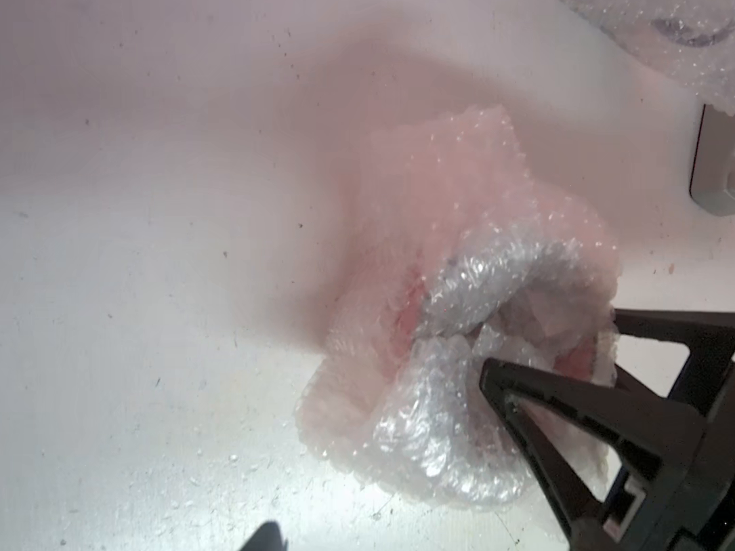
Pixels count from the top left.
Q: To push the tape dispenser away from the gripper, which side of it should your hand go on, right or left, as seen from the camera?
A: left
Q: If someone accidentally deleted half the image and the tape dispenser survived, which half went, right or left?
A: left
